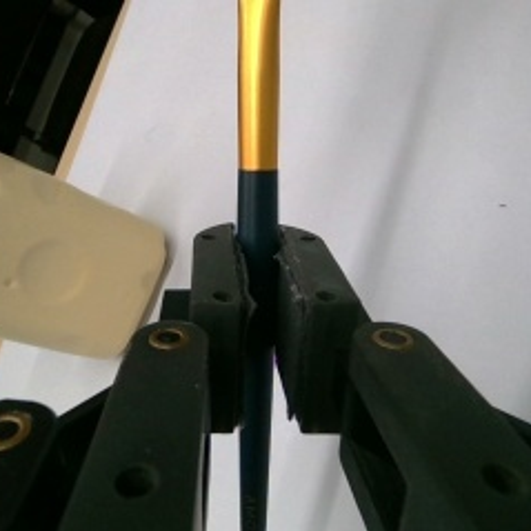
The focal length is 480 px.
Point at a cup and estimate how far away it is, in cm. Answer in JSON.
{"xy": [32, 267], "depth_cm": 22.2}
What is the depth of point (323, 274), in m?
0.086
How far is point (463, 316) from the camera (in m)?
0.149
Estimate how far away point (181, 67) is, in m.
0.343
